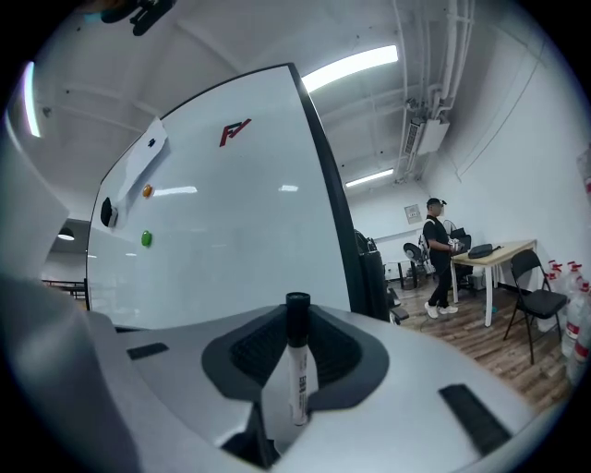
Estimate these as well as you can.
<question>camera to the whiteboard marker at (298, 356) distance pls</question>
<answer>Depth: 0.10 m.</answer>
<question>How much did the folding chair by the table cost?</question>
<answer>Can't tell from the photo</answer>
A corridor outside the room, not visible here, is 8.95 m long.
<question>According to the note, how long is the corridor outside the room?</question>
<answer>The corridor is 8.95 m long.</answer>
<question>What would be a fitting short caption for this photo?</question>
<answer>Gripper view of a workshop room</answer>
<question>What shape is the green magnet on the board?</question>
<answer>Round</answer>
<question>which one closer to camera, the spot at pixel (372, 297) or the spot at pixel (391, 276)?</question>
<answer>The spot at pixel (372, 297) is closer.</answer>
